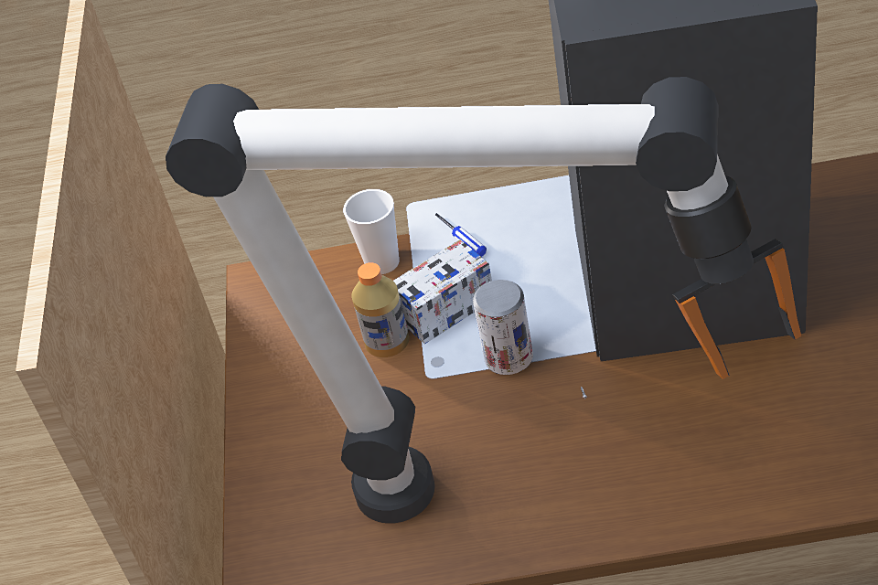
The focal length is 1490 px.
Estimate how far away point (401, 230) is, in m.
3.416
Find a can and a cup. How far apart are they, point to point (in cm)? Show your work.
Can: at (503, 326), depth ~ 191.1 cm
Cup: at (374, 228), depth ~ 207.7 cm
Offset in the image plane ~ 21.8 cm
Depth offset = 207.7 - 191.1 = 16.6 cm
Straight-line distance = sqrt(offset in the image plane**2 + depth offset**2) = sqrt(21.8**2 + 16.6**2) = 27.4 cm
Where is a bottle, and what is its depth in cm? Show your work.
Pixel: (380, 313)
Opposite edges: (357, 315), (400, 304)
Apparent size = sqrt((400 - 357)**2 + (315 - 304)**2) = 44 px
Physical size ~ 6.0 cm
Distance = focal length * physical size / apparent size = 1490 * 6.0 / 44 = 203.2 cm
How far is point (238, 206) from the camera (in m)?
1.504
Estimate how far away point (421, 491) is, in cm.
183.1
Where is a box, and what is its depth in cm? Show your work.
Pixel: (442, 290)
Opposite edges: (404, 315), (487, 262)
Apparent size = sqrt((487 - 404)**2 + (315 - 262)**2) = 98 px
Physical size ~ 13.3 cm
Distance = focal length * physical size / apparent size = 1490 * 13.3 / 98 = 202.2 cm
